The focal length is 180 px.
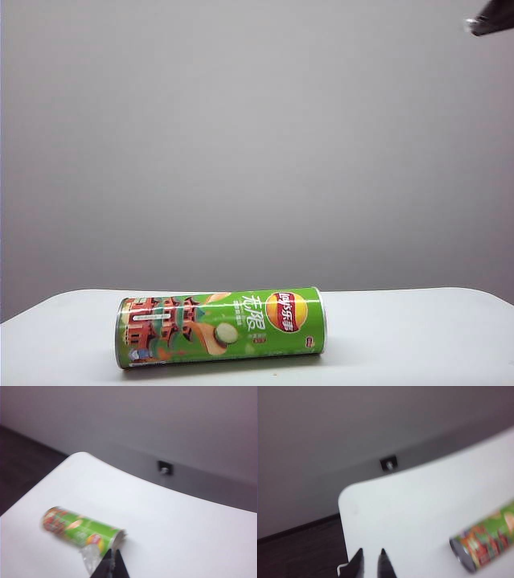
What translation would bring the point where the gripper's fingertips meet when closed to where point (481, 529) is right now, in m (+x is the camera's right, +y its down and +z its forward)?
(0.172, 0.045, 0.227)

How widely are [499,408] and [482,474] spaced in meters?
0.679

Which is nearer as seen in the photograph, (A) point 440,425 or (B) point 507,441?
(B) point 507,441

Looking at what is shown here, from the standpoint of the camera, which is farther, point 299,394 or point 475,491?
point 299,394

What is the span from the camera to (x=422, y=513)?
0.428 metres

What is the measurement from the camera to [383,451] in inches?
36.16

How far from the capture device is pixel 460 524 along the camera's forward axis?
400mm

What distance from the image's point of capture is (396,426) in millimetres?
818

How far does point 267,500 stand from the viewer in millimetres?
927

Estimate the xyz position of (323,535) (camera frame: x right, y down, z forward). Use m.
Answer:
(-0.419, 0.340, 1.180)

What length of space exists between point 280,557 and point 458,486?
1.190 metres

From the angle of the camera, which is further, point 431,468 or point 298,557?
point 298,557

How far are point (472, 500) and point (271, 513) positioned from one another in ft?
3.422

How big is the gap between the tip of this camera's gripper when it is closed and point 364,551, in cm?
33.1

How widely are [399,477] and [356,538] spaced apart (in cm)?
19.5

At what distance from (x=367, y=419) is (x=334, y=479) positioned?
0.382m

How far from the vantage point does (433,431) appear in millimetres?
912

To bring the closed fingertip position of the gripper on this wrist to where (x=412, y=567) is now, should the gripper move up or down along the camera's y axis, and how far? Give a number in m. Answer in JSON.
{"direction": "down", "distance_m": 0.133}

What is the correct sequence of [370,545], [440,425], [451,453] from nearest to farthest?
[370,545], [440,425], [451,453]

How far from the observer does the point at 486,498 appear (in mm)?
423

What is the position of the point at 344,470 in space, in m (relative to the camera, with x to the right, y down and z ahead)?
(-0.226, -0.063, 0.931)

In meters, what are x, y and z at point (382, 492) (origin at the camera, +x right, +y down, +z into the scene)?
(-0.018, 0.026, 0.484)

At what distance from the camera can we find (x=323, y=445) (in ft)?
2.530

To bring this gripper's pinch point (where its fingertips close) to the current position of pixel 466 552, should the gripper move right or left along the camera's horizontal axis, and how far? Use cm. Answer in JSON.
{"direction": "right", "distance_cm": 14.0}

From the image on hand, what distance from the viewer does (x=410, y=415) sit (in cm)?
79.3

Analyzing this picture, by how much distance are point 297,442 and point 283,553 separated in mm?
808

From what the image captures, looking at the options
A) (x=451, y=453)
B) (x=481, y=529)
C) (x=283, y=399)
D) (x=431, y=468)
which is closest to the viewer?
(x=481, y=529)
